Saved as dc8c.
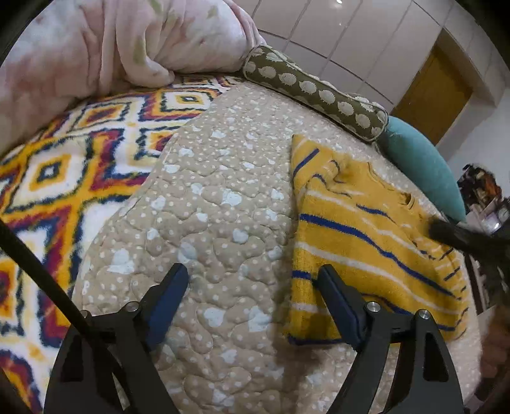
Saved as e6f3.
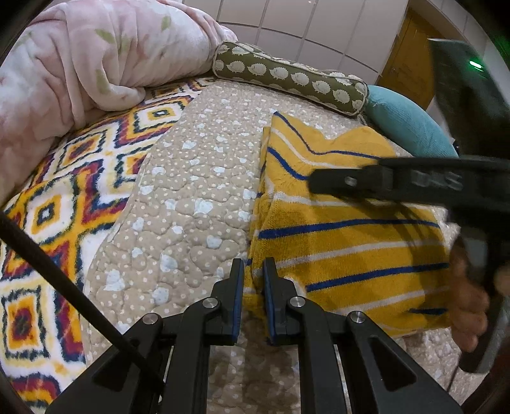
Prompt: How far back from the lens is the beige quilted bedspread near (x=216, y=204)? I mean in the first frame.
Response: 15.2 cm

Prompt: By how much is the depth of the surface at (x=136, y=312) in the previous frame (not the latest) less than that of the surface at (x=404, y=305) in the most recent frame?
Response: 2.9 cm

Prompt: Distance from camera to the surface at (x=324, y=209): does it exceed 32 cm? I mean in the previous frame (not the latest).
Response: no

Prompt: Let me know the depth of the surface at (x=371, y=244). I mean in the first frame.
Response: 12.3 cm

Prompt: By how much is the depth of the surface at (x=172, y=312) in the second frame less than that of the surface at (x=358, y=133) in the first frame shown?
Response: 30.8 cm

